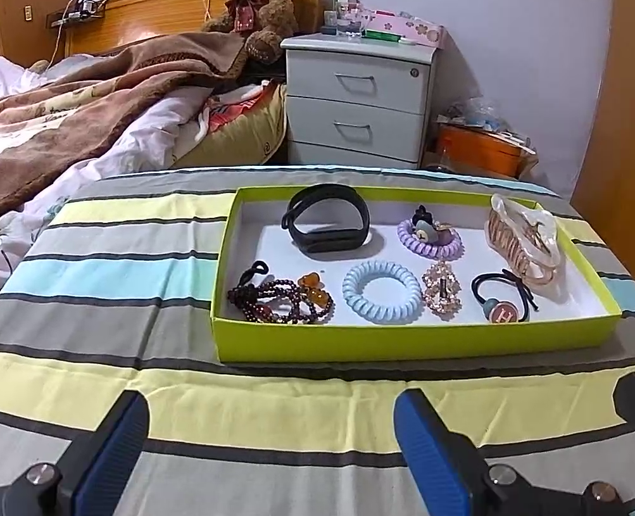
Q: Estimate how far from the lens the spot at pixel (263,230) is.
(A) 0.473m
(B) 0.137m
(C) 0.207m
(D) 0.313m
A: D
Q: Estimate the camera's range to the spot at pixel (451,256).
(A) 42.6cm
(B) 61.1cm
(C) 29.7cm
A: C
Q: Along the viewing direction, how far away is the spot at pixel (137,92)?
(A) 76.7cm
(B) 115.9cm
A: A
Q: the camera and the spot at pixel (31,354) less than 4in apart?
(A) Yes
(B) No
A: B
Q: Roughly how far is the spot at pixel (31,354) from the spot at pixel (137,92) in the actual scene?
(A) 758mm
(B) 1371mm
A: A
